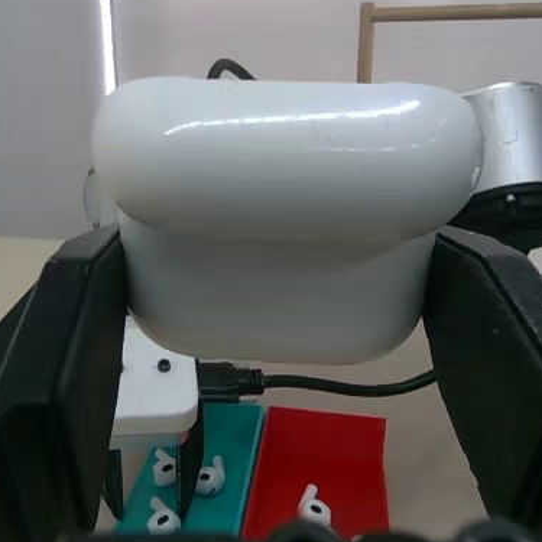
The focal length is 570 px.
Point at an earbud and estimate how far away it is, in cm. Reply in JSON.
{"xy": [210, 482], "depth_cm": 30.8}
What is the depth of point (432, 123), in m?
0.073
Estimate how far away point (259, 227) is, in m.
0.077
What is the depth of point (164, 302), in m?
0.092
